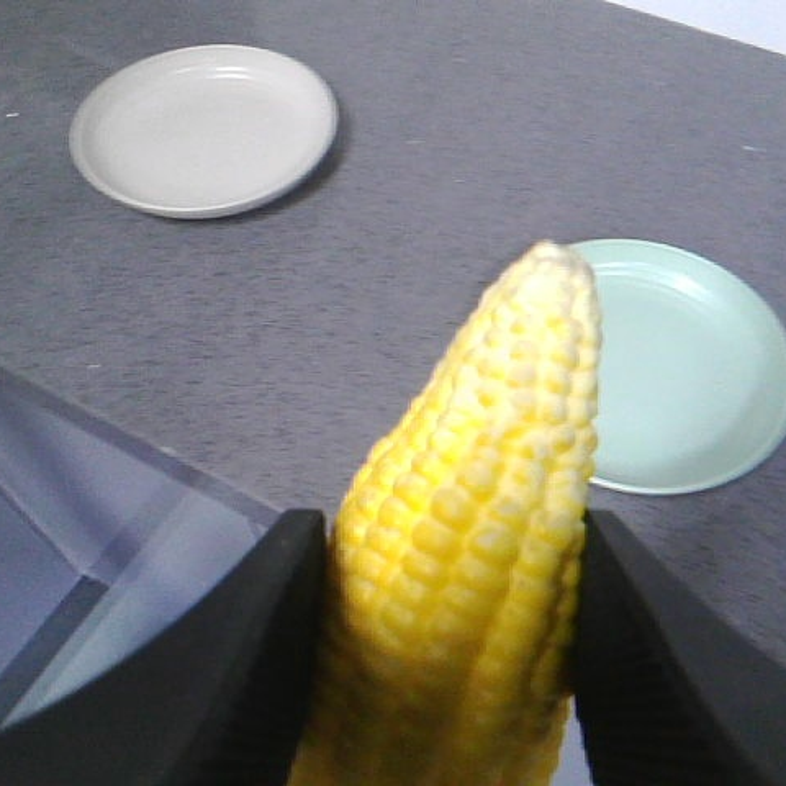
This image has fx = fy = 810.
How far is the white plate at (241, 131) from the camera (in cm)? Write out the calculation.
Real size ~ 20.6 cm
Opposite edges: (71, 131), (334, 131)
Size in the image = 334 - 71 = 263 px
Depth = focal length * real size / size in the image = 810 * 20.6 / 263 = 63.4 cm
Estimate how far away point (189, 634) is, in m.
0.081
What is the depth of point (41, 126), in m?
0.693
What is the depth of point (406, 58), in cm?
74.7
